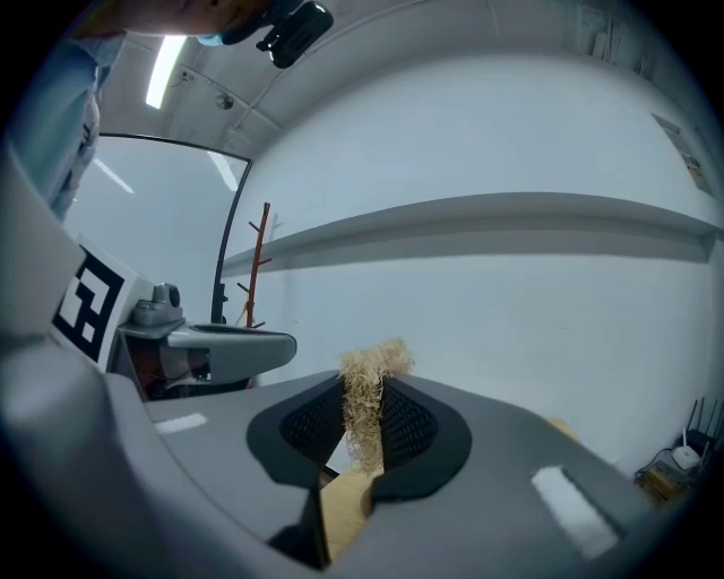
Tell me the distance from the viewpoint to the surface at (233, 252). ~1394 mm.
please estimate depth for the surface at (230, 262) ~1646 mm.
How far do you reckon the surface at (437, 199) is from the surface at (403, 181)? ~154 mm.
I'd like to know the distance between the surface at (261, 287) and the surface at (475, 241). ~1430 mm.
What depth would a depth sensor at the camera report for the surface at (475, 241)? ~532 mm.
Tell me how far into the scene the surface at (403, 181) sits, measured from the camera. ~551 mm.
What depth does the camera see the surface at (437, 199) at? ~482 mm.
